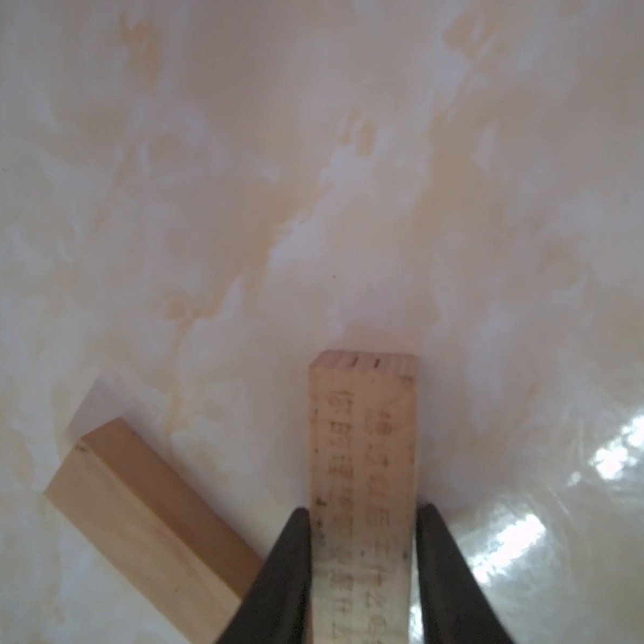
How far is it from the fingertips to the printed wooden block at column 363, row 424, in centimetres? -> 3.4 centimetres
